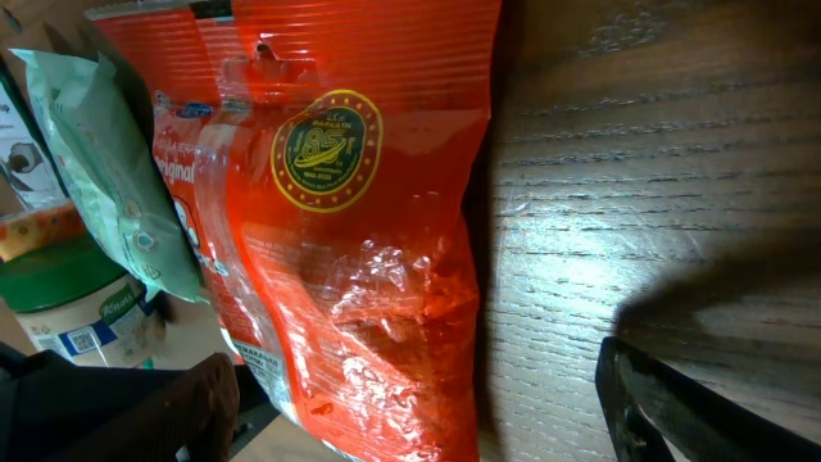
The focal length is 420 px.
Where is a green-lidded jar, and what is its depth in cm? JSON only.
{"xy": [72, 295], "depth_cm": 24.2}
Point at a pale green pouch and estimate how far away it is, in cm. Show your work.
Location: (95, 140)
Opposite edges: (59, 55), (157, 289)
Apparent size = sqrt((157 - 59)^2 + (289 - 55)^2) = 254 px
Physical size ≈ 11.7 cm
Depth = focal length * physical size / apparent size = 420 * 11.7 / 254 = 19.3 cm
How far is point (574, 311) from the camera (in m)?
0.10
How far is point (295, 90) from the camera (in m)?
0.10
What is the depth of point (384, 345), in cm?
10.7
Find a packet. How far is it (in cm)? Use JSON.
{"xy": [340, 114], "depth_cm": 9.7}
